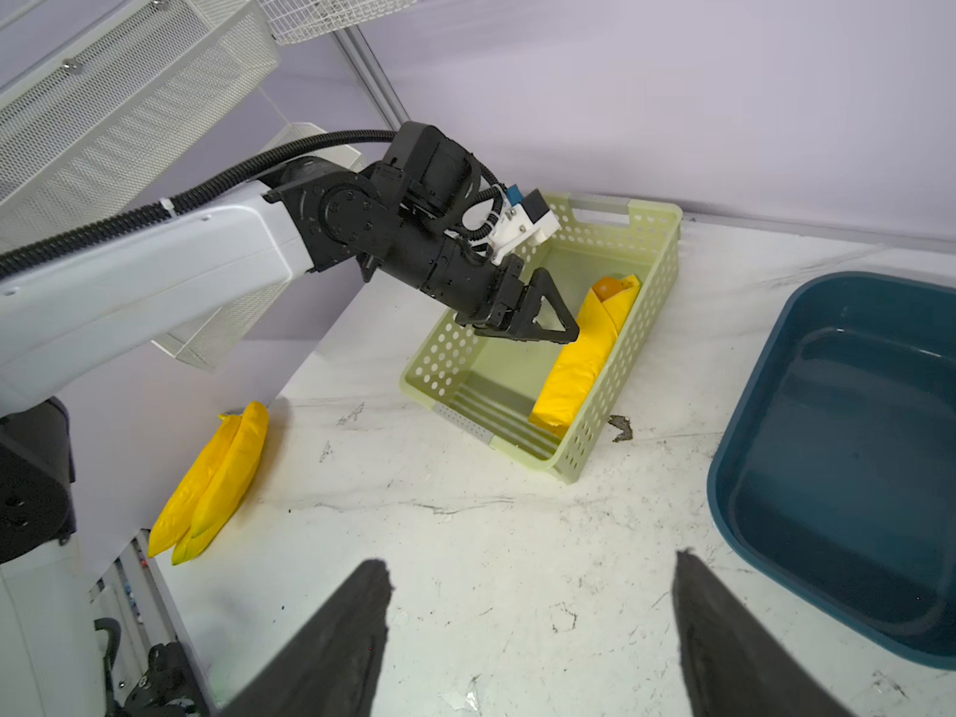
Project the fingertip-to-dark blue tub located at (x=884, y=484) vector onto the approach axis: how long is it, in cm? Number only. 16
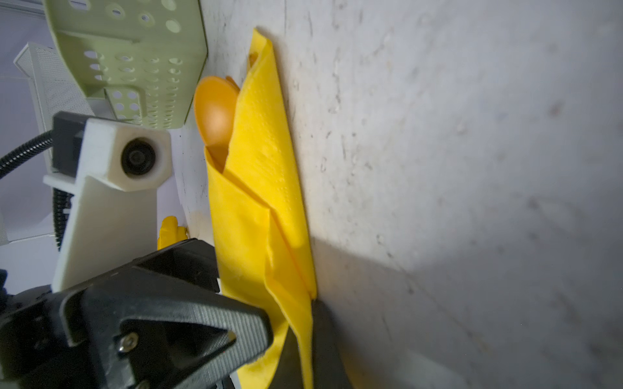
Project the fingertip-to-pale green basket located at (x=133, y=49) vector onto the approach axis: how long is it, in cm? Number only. 11
